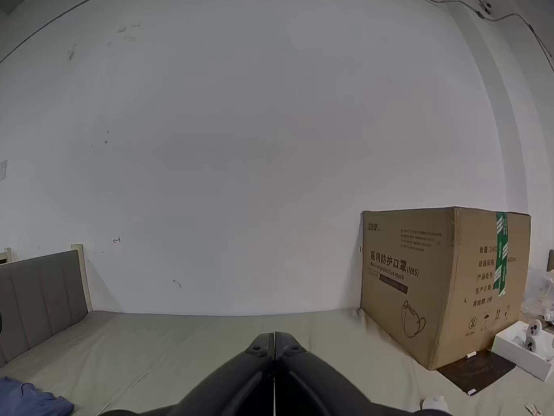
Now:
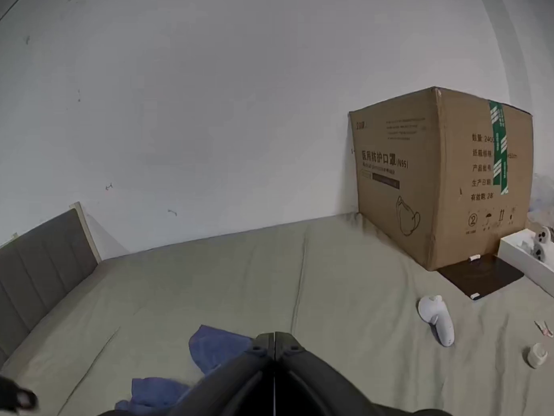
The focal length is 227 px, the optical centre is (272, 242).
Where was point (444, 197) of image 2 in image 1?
[450, 306]
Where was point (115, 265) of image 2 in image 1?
[107, 321]
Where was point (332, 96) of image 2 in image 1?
[349, 194]
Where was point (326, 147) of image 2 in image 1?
[337, 244]
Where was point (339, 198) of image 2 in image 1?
[342, 293]
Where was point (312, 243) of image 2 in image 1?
[317, 338]
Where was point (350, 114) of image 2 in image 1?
[364, 213]
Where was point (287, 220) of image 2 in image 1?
[291, 310]
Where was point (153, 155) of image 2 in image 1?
[168, 221]
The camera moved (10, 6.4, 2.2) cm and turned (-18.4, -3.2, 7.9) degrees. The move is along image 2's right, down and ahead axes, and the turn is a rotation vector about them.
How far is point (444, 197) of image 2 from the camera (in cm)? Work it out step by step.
Same point in image 1: (450, 306)
Lens distortion: too large to triangulate
Depth by eye ≈ 46.4 cm
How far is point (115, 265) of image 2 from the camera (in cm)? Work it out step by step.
Same point in image 1: (107, 321)
Lens distortion: too large to triangulate
Depth by eye ≈ 99.8 cm
